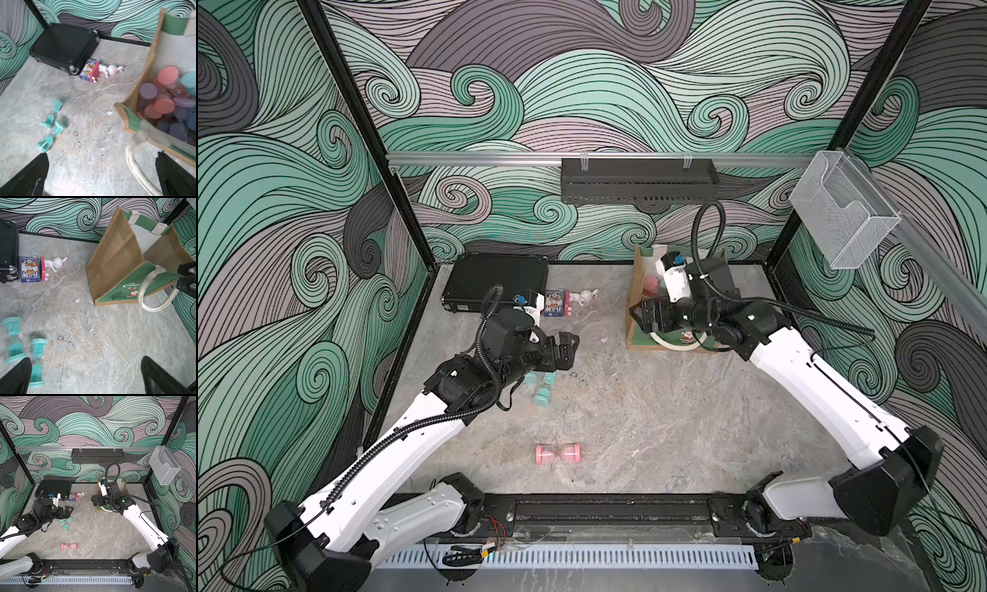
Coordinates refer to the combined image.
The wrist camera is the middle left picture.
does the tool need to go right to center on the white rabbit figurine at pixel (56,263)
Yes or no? no
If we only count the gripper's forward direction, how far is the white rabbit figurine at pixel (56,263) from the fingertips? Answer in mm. about 356 millimeters
